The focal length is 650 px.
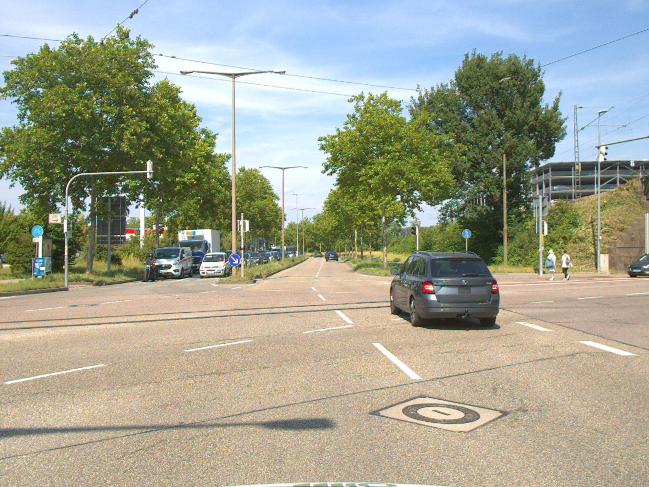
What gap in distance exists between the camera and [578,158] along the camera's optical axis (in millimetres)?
61499

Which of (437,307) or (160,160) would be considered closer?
(437,307)

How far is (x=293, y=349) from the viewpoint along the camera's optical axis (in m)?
9.86

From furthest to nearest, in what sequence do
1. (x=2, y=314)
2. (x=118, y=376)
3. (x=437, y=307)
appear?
1. (x=2, y=314)
2. (x=437, y=307)
3. (x=118, y=376)

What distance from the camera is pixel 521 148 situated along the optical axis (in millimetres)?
52241

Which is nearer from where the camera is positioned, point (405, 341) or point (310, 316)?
point (405, 341)

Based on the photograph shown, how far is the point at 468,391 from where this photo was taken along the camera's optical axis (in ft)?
23.4

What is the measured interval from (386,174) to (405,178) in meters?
1.68

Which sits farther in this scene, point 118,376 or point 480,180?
point 480,180

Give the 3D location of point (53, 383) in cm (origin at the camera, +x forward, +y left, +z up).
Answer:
(743, 310, -153)

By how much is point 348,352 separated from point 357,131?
130 feet

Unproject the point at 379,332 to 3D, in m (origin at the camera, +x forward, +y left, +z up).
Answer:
(12.16, -1.01, -1.57)

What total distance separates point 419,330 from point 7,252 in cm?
3716

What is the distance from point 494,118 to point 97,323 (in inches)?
1738

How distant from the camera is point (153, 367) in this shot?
8.40 meters

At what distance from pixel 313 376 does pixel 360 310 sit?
28.6 feet

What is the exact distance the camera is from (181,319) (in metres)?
14.4

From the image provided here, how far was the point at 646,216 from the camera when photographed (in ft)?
154

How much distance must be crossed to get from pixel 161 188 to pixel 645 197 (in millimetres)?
36484

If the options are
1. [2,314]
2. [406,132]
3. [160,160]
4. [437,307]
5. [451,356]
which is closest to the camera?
[451,356]

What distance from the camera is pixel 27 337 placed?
38.0 feet

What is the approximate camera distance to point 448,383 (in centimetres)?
744

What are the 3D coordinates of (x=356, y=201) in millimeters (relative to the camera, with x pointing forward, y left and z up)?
(66164, -3237, 4012)
